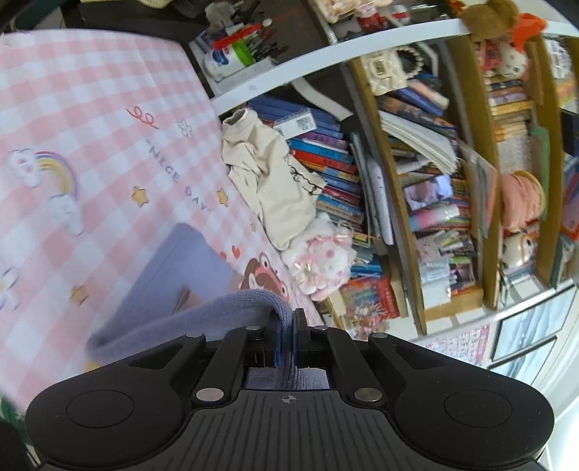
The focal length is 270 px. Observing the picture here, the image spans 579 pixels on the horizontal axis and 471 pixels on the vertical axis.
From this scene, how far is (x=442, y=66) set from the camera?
496 mm

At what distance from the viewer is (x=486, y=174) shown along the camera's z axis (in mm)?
518

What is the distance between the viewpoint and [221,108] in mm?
517

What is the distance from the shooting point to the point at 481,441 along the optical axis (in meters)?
0.036

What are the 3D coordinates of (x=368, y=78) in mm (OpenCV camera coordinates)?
(167, -365, 472)

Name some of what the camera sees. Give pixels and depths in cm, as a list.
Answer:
- pink plush [321, 261]: 64.3 cm
- crammed bookshelf [415, 180]: 64.9 cm
- tabletop [90, 126]: 21.1 cm
- knit [187, 275]: 31.0 cm

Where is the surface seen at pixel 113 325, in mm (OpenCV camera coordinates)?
(-160, 68, 199)

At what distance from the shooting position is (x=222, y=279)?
1.217 feet

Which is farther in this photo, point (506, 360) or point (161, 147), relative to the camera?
point (506, 360)

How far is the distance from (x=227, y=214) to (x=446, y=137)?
0.544m

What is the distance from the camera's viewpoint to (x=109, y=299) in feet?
0.670

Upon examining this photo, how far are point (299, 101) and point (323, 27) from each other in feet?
0.659

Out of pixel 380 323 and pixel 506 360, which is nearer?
pixel 380 323

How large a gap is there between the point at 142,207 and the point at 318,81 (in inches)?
22.50

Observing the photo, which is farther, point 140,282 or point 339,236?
point 339,236

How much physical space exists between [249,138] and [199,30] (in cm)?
29.7

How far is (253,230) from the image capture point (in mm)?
553

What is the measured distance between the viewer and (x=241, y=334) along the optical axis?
0.316 ft
